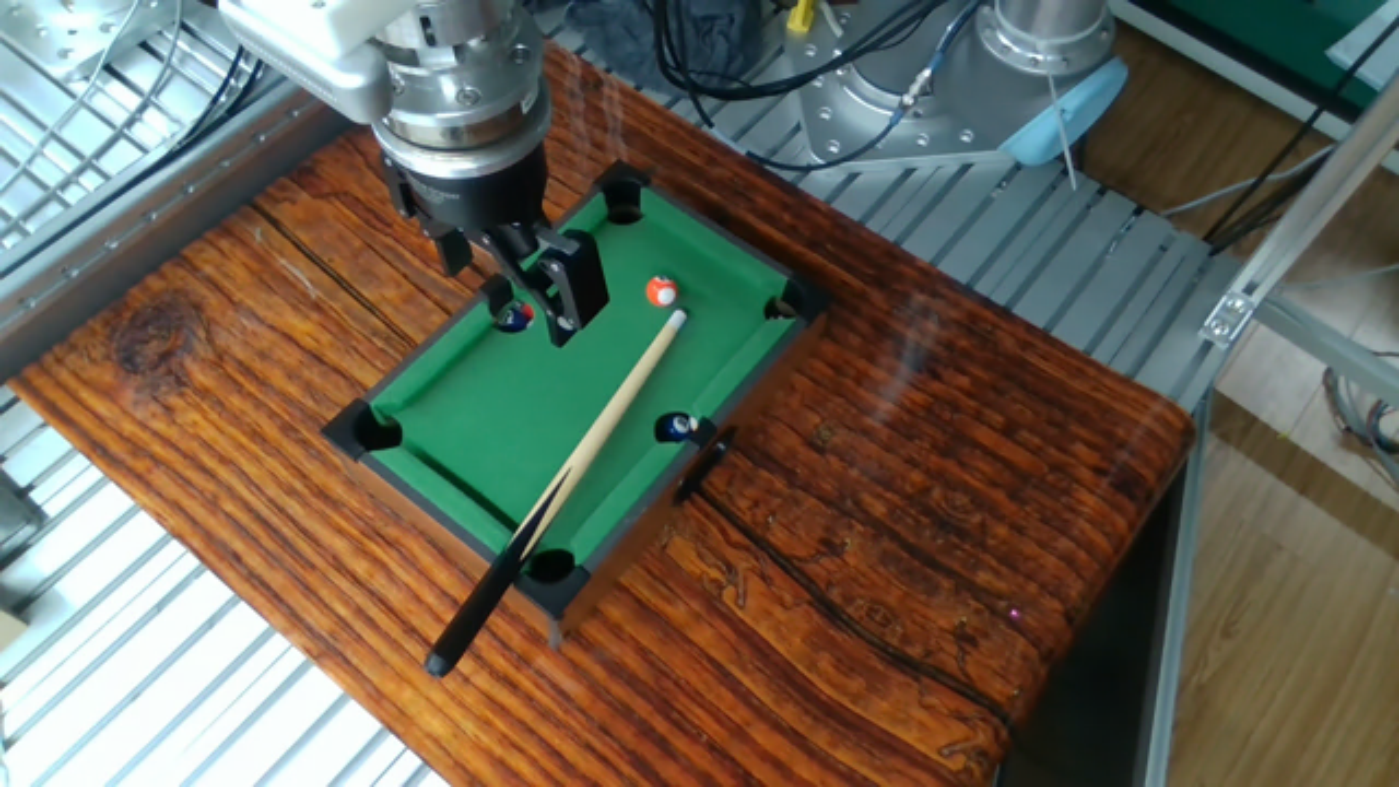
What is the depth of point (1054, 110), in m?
0.85
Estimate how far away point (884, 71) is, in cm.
97.4
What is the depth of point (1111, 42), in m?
0.83
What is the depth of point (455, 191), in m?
0.51
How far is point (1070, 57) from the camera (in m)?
0.82
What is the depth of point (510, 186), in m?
0.52
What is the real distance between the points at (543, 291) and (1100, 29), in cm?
52.1
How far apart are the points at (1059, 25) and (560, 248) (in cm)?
48.3
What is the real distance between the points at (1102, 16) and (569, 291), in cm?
51.2
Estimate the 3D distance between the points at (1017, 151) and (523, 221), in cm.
53.0
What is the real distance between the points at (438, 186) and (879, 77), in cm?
60.3
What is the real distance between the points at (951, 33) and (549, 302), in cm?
51.3
